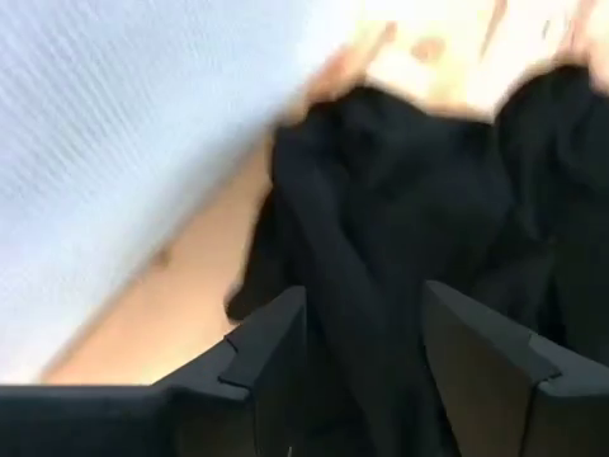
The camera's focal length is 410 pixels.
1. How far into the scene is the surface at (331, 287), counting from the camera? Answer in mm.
The camera is 186 mm from the surface at (331, 287).
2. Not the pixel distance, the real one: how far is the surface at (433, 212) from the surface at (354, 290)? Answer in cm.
It's about 5.5 cm.
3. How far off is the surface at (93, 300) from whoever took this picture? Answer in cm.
Close to 23.4 cm.
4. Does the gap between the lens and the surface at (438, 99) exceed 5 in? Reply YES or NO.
YES
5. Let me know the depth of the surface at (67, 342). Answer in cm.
Roughly 23.7 cm.
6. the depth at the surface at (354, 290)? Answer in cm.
Around 18.3 cm.
